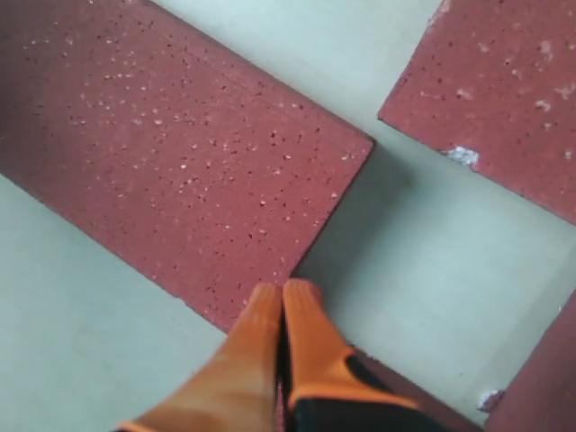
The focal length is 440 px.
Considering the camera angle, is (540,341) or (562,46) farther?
(540,341)

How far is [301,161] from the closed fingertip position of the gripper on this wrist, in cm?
9.3

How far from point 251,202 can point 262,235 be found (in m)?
0.016

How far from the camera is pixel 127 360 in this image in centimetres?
30.0

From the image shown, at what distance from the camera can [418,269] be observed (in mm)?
242

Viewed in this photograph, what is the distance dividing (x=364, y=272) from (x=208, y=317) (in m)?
0.089

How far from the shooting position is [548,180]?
178mm

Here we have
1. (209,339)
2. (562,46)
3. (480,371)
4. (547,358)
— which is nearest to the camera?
(562,46)

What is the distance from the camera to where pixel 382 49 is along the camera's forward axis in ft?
0.753

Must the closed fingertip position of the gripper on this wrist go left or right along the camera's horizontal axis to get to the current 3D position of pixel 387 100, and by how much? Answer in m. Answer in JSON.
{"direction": "right", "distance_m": 0.043}

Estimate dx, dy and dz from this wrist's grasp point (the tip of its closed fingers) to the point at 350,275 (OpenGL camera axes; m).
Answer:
(0.037, -0.013, -0.133)

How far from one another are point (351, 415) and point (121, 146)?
19.0 cm

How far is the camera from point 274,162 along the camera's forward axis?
0.665ft

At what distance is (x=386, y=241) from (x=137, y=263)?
0.435 feet

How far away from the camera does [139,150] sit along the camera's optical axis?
0.714 feet

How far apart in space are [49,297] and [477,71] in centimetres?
29.8

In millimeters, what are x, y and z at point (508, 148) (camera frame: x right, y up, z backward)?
(89, 20, -180)

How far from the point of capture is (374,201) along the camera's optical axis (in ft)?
0.796

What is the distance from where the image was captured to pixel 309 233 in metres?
0.204

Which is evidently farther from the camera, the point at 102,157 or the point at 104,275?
the point at 104,275

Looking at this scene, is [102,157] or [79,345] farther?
[79,345]

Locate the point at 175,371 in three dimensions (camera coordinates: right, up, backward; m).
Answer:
(-0.073, -0.114, -0.292)

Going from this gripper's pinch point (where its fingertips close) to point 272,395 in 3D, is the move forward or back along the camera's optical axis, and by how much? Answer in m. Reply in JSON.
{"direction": "back", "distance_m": 0.052}

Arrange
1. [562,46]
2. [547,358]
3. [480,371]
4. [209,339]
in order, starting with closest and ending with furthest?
[562,46] < [547,358] < [480,371] < [209,339]

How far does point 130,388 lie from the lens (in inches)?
11.94

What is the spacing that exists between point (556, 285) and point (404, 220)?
8.1cm

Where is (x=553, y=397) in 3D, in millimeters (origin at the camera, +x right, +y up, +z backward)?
(115, -87, -193)
